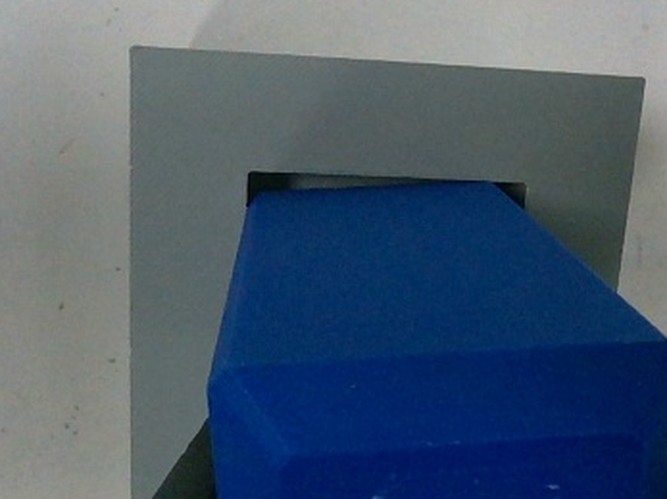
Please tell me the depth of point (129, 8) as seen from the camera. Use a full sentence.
Point (129, 8) lies at roughly 0.199 metres from the camera.
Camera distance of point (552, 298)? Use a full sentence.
From where the picture was taken, point (552, 298) is about 0.084 metres away.
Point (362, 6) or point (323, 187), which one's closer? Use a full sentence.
Between point (323, 187) and point (362, 6), the one closer to the camera is point (323, 187).
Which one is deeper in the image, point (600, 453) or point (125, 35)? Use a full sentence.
From the camera's viewpoint, the farther of point (125, 35) and point (600, 453) is point (125, 35).
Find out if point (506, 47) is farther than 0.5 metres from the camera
no
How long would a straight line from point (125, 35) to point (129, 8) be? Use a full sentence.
A straight line from point (125, 35) to point (129, 8) would be 0.007 metres long.
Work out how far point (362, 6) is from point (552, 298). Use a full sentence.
As the crow flies, point (362, 6) to point (552, 298) is 0.139 metres.
